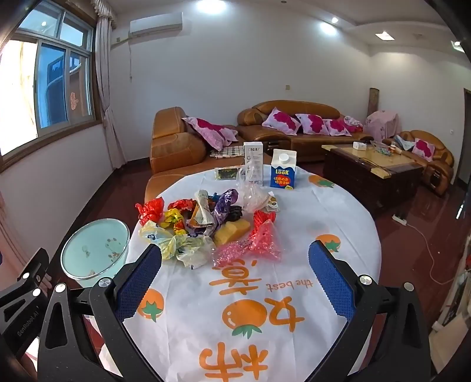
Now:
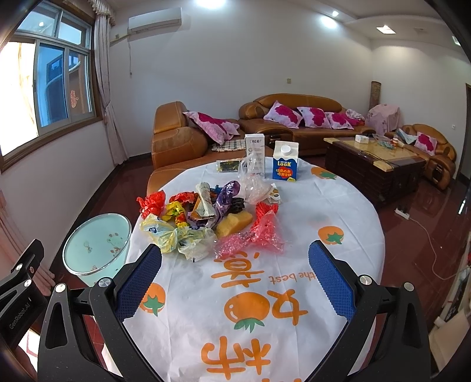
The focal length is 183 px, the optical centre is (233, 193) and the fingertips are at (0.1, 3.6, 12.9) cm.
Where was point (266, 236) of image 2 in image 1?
[263, 245]
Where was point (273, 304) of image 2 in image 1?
[271, 311]
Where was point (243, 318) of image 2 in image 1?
[241, 325]
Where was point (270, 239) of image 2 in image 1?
[268, 247]
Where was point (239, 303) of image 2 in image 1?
[237, 310]
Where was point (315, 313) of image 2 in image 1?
[311, 320]
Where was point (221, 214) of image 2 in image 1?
[219, 222]
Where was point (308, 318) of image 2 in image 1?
[305, 325]
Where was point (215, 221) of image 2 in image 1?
[213, 229]
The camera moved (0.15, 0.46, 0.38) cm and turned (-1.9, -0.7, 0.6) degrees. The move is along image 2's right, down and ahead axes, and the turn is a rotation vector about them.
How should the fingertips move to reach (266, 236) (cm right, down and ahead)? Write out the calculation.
Same point in image 1: (263, 245)
Lens distortion: small
With the camera's turn undone = (263, 245) rotated by (1.9, 0.7, -0.6) degrees = (266, 238)
Parallax in y = 238 - 236 = 2 px, too small to triangulate
Estimated depth: about 29.2 cm
Right of the camera: about 5.5 cm
Down from the camera: about 7.2 cm
Offset = (right, down, depth) - fingertips = (5.5, 7.2, 29.2) - (0.1, 3.6, 12.9) = (5.4, 3.6, 16.3) cm
Would closing now pinch that exact spot? no
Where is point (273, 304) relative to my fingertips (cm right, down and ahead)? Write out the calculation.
Same point in image 1: (271, 311)
Lens distortion: too large to triangulate
Estimated depth: about 19.6 cm
Right of the camera: about 5.2 cm
Down from the camera: about 14.2 cm
Offset = (right, down, depth) - fingertips = (5.2, 14.2, 19.6) - (0.1, 3.6, 12.9) = (5.1, 10.6, 6.7) cm
Would closing now pinch that exact spot? no
